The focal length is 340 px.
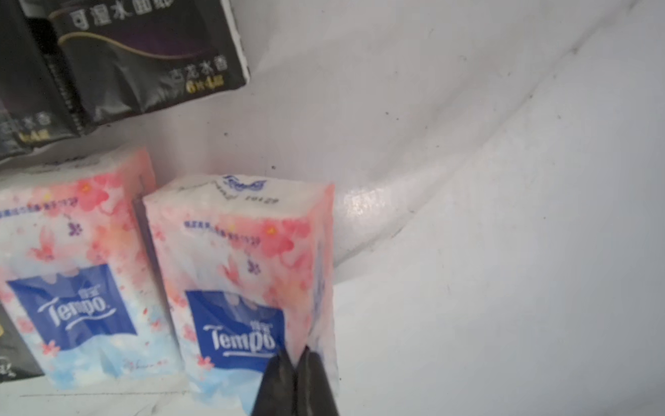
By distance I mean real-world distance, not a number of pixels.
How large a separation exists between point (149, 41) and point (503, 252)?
14.8cm

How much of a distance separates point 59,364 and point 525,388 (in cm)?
20.7

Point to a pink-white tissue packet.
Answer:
[236, 255]

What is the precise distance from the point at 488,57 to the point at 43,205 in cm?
14.4

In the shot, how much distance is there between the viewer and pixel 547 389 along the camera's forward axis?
0.190 m

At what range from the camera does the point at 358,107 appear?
0.384 ft

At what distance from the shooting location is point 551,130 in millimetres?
132

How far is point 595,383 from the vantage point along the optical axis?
0.193 m

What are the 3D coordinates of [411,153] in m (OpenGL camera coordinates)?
(0.028, 0.019, -0.127)

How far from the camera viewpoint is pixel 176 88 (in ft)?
0.279

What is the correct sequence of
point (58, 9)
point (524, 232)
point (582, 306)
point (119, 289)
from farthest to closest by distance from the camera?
point (582, 306) → point (524, 232) → point (119, 289) → point (58, 9)

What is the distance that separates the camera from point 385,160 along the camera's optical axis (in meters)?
0.127

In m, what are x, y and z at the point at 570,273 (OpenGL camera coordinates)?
(0.101, -0.026, -0.161)

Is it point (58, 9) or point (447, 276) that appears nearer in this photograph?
point (58, 9)

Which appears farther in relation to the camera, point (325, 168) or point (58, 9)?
point (325, 168)

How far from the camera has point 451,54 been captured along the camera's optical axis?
11.5 centimetres

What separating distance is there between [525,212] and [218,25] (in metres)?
0.130

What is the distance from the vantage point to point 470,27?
0.112 meters
